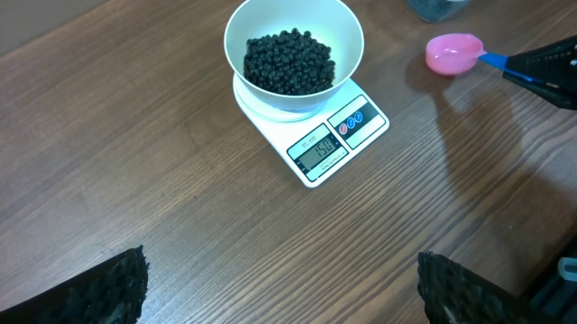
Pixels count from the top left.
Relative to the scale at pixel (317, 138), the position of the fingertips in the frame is lower.
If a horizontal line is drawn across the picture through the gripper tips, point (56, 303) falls below it.
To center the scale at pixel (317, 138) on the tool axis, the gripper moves 0.04 meters right and 0.07 meters down.
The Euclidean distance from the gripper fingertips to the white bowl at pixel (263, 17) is 0.38 meters.
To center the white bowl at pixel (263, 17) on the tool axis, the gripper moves 0.03 meters left and 0.08 meters up.
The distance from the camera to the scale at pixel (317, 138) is 0.39 meters.
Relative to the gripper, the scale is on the right.
